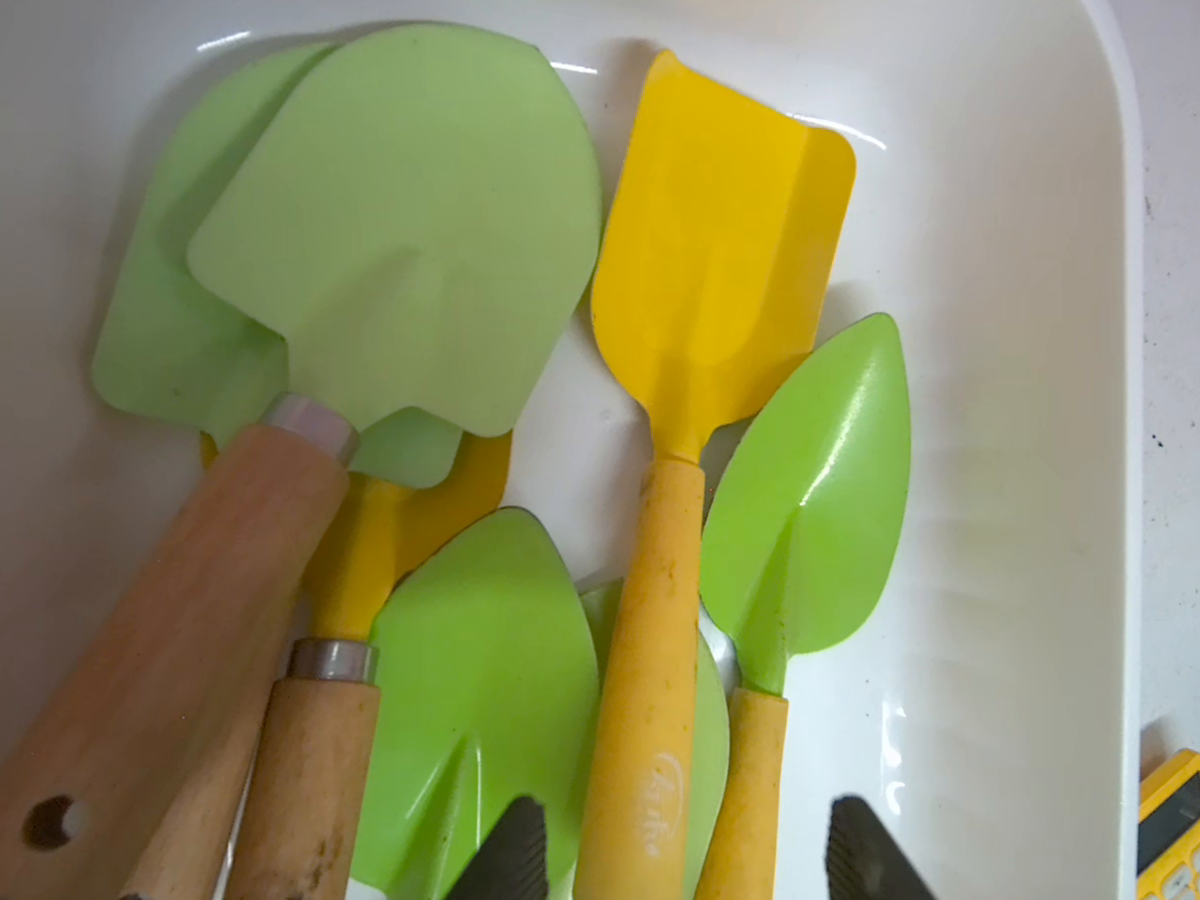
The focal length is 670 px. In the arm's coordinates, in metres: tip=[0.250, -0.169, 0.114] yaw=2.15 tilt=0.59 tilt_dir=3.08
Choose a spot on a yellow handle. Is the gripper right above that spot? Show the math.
Yellow handle: at (644, 731)
Spot straight below the gripper: (568, 676)
Offset right in the picture ≈ 0.013 m
Offset up in the picture ≈ -0.007 m
Picture right, in the arm's axes = (cos(yaw), sin(yaw)) = (cos(2.15), sin(2.15)) = (-0.547, 0.837)
Picture up, in the arm's axes = (-sin(yaw), cos(yaw)) = (-0.837, -0.547)
Move = offset right × picture right + offset up × picture up = 0.013 × (-0.547, 0.837) + (-0.007) × (-0.837, -0.547) = (-0.001, 0.015) m
Target = tip + move = (0.250, -0.169) + (-0.001, 0.015) = (0.249, -0.154) m
Distance to move = √((-0.001)² + 0.015²) = 0.015 m
Lined up (within 0.02 m)? 0.015 < 0.02, so yes
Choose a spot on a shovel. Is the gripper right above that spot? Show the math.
Shovel: at (736, 182)
Spot straight below the gripper: (568, 676)
Offset right in the picture ≈ 0.046 m
Offset up in the picture ≈ 0.122 m
Picture right, in the arm's axes = (cos(yaw), sin(yaw)) = (cos(2.15), sin(2.15)) = (-0.547, 0.837)
Picture up, in the arm's axes = (-sin(yaw), cos(yaw)) = (-0.837, -0.547)
Move = offset right × picture right + offset up × picture up = 0.046 × (-0.547, 0.837) + 0.122 × (-0.837, -0.547) = (-0.127, -0.028) m
Target = tip + move = (0.250, -0.169) + (-0.127, -0.028) = (0.123, -0.197) m
Distance to move = √((-0.127)² + (-0.028)²) = 0.130 m
Lined up (within 0.02 m)? 0.130 ≥ 0.02, so no
